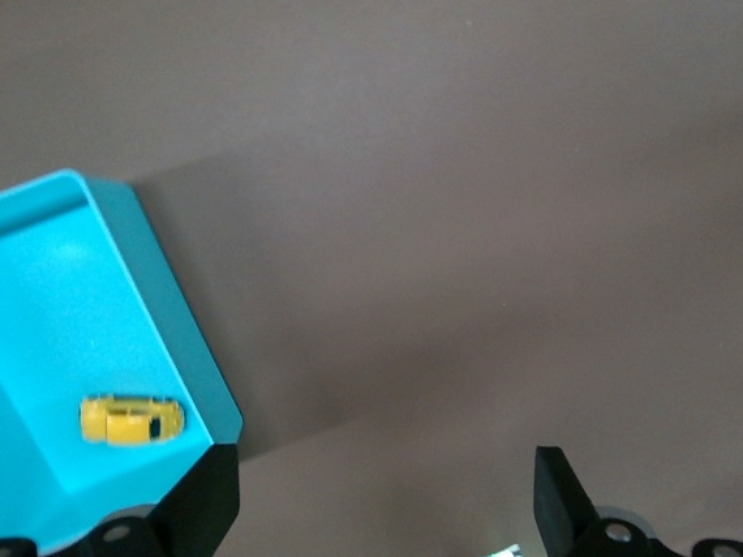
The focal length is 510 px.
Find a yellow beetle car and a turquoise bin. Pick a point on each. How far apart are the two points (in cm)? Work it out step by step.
Yellow beetle car: pixel (114, 420), depth ≈ 52.4 cm
Turquoise bin: pixel (97, 320), depth ≈ 54.2 cm
Difference in the image plane ≈ 10.7 cm
Depth difference = 54.2 - 52.4 = 1.8 cm
Distance = √(difference in the image plane² + depth difference²) = √(10.7² + 1.8²) = 10.9 cm
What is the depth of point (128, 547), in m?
0.098
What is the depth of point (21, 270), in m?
0.526
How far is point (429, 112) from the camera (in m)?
0.536
